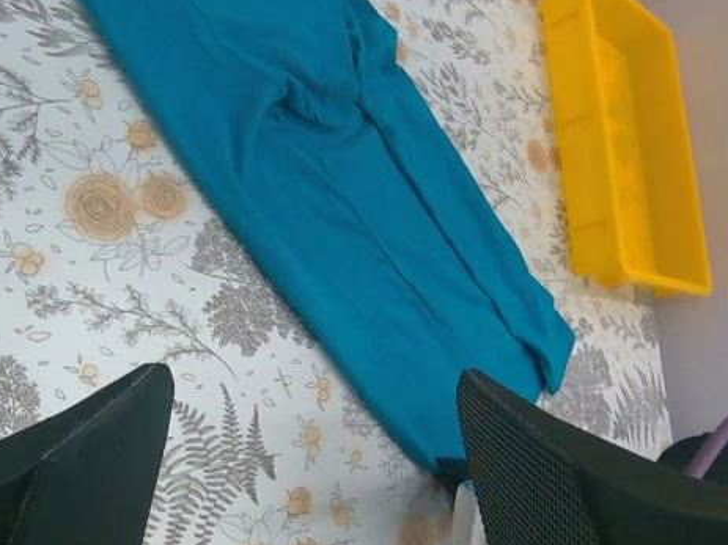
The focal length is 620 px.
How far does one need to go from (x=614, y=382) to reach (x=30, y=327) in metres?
0.62

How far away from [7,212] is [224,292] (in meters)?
0.13

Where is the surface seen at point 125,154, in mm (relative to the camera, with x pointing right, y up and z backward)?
(-141, 70, -357)

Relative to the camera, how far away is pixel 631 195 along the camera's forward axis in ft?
2.76

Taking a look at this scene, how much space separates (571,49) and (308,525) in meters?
0.59

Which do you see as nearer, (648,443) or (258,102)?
(258,102)

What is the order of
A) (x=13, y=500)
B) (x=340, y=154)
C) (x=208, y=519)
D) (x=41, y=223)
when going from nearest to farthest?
(x=13, y=500)
(x=41, y=223)
(x=208, y=519)
(x=340, y=154)

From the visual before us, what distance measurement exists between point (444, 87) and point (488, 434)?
523 millimetres

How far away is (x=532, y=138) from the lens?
0.70 metres

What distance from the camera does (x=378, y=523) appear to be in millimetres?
435

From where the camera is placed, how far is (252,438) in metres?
0.38

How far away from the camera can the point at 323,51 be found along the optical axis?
48.2 centimetres

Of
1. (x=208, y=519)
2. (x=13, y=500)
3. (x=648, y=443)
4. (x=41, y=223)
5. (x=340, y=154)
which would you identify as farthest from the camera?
(x=648, y=443)

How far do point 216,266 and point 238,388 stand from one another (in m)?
0.08

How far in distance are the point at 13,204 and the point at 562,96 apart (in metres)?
0.61

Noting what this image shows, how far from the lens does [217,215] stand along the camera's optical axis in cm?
39.4

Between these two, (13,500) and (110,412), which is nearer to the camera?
(13,500)

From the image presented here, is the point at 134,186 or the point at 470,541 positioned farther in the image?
the point at 134,186

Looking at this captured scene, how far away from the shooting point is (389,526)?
1.449 feet

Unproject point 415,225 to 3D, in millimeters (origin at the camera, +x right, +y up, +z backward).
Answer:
(42, 39, -522)

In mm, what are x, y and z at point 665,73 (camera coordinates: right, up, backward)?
(405, 268, -874)

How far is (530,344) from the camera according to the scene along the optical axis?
23.62 inches

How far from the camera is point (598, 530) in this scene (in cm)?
7.4
